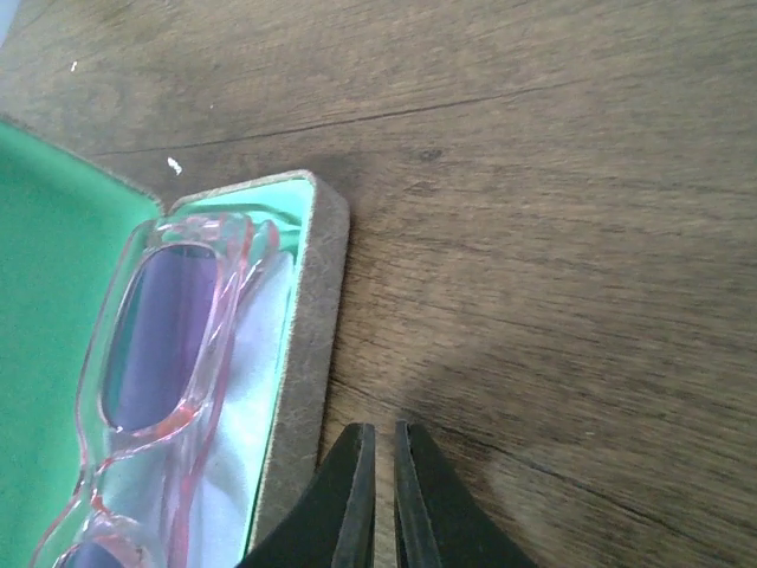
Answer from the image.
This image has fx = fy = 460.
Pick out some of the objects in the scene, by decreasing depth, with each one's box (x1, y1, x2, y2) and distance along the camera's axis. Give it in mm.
- green box: [0, 122, 349, 567], 123 mm
- clear pink plastic glasses: [30, 213, 278, 568], 122 mm

